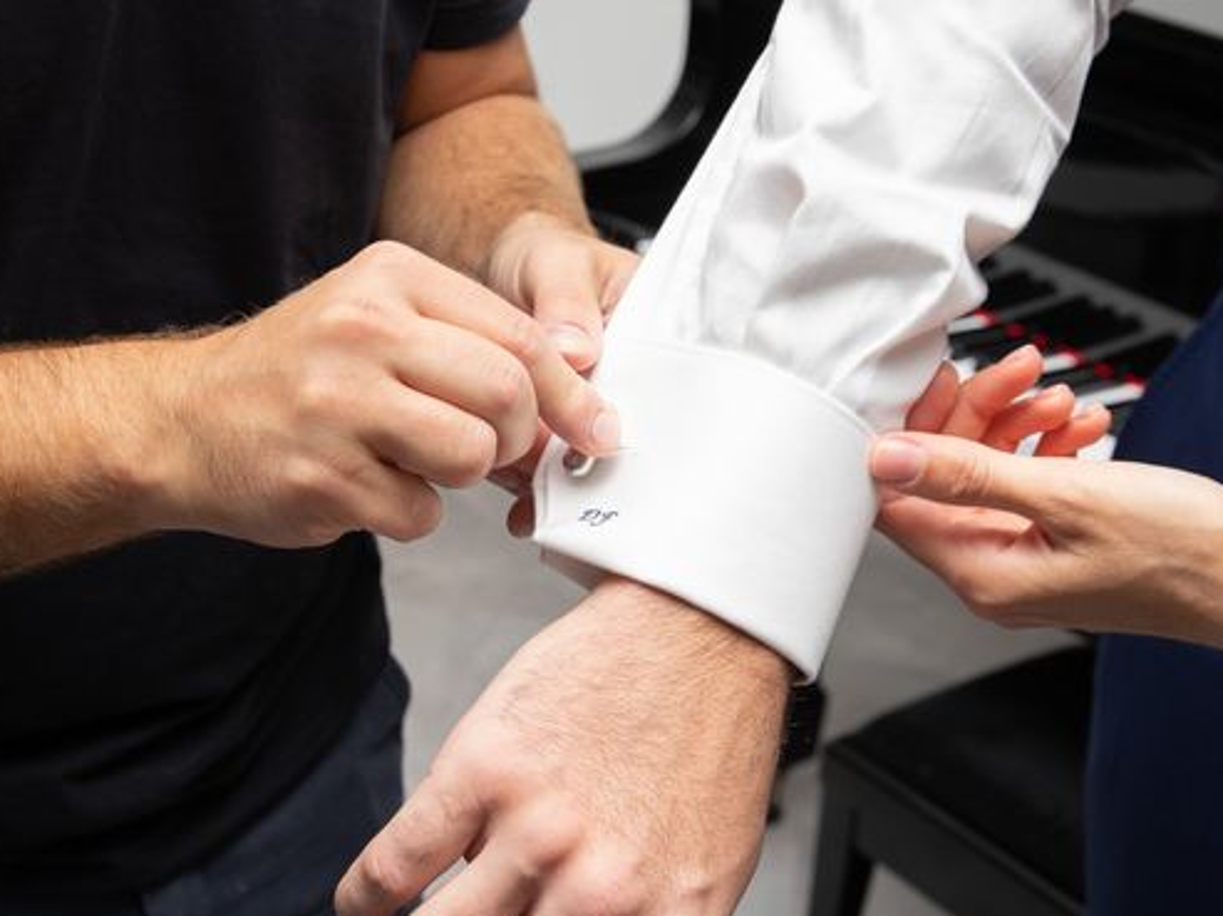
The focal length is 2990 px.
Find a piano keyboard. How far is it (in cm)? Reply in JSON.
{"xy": [1070, 333], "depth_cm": 198.3}
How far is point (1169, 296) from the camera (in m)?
2.00
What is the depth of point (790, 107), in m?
1.30
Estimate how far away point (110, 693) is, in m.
1.30
